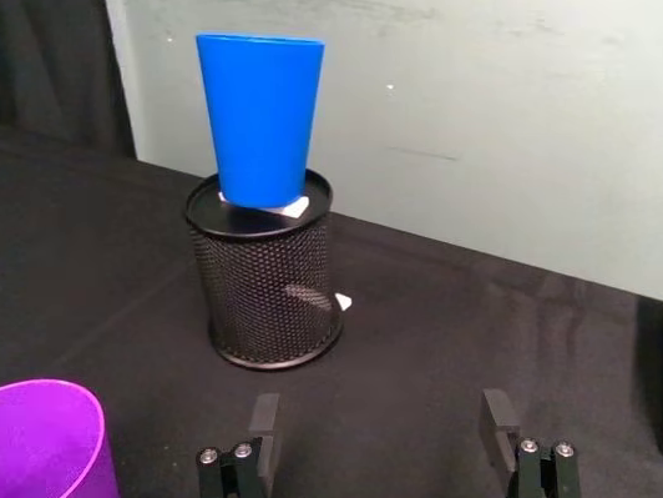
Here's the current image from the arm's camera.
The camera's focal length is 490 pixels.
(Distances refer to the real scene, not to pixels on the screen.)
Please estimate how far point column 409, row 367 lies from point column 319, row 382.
The vector from point column 409, row 367 to point column 319, row 382 has a length of 5.6 cm.
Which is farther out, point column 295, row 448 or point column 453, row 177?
As for point column 295, row 448 and point column 453, row 177, the farther away is point column 453, row 177.
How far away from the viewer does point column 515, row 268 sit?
The range from the camera to point column 515, row 268 is 38.8 cm.
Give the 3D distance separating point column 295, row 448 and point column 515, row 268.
A straight line from point column 295, row 448 to point column 515, row 268 would be 23.1 cm long.
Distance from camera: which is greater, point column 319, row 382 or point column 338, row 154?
For point column 319, row 382 versus point column 338, row 154, the deeper object is point column 338, row 154.
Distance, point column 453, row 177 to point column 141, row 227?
The real-world distance between point column 453, row 177 and point column 141, row 227 is approximately 44.9 cm.
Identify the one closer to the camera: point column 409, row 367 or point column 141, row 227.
When point column 409, row 367 and point column 141, row 227 are compared by distance to the camera, the closer is point column 409, row 367.
